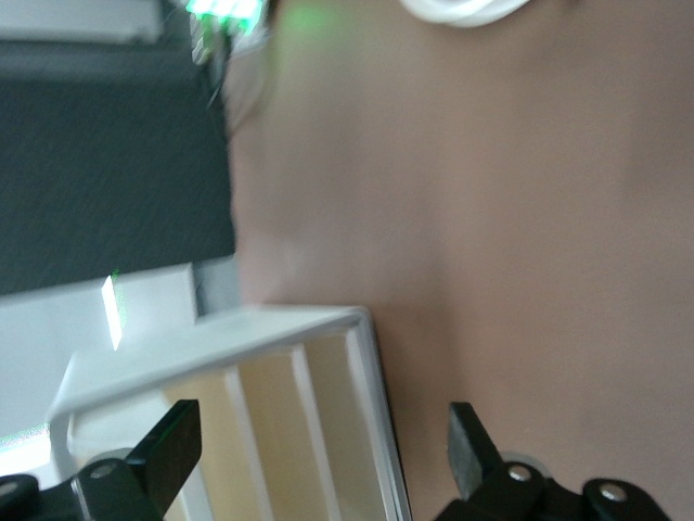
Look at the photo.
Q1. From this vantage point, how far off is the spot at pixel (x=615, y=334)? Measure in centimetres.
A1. 24.4

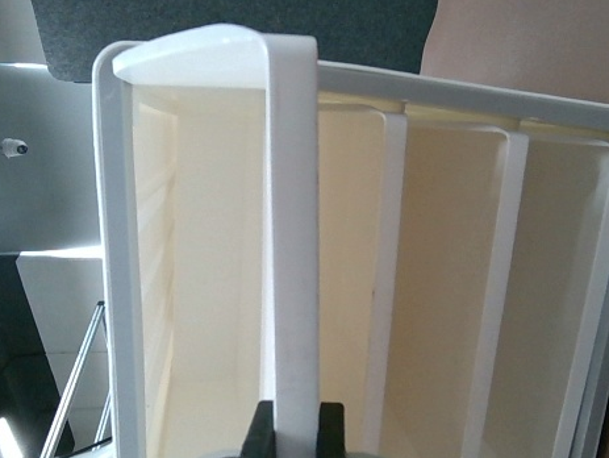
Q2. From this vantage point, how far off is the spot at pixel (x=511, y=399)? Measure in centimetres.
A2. 30.4

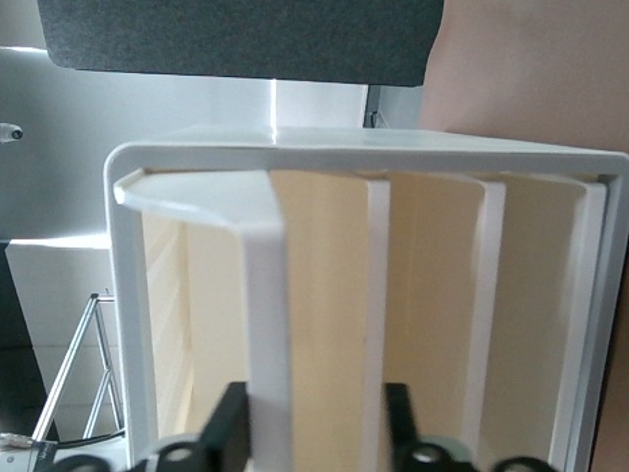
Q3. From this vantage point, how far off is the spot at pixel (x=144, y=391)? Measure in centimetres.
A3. 28.7

